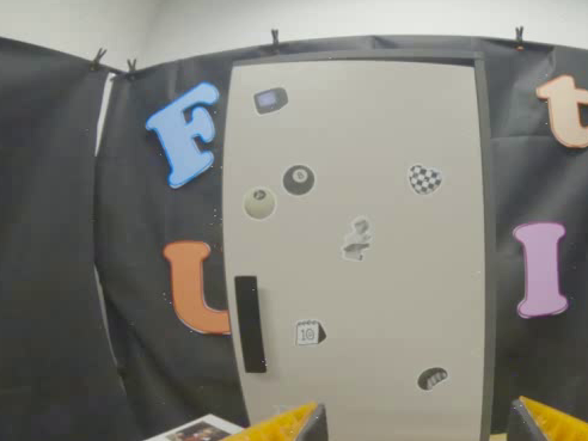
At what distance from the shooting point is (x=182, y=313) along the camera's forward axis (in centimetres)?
111.2

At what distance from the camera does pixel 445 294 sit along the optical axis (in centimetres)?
39.0

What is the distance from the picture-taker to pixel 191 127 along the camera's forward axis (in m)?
1.165

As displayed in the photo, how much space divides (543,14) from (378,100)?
3.782 ft

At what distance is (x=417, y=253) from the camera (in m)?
0.399

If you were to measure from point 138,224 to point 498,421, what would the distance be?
128.4 cm

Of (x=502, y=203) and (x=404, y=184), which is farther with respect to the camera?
(x=502, y=203)

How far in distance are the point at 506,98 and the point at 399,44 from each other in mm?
381

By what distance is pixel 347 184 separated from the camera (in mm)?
419

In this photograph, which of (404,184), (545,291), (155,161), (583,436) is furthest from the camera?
(155,161)

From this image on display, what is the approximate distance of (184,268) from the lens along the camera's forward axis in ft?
3.691

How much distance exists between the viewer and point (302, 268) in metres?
0.419

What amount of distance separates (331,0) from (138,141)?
89.2cm

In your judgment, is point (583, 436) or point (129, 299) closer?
point (583, 436)

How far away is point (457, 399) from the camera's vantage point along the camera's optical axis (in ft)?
1.234

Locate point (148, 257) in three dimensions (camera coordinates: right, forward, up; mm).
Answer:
(-465, 1147, -118)

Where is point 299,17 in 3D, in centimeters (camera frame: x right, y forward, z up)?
(-4.3, 124.9, 86.4)

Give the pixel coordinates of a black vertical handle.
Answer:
(249, 324)

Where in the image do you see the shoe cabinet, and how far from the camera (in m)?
[359,276], 0.409 m
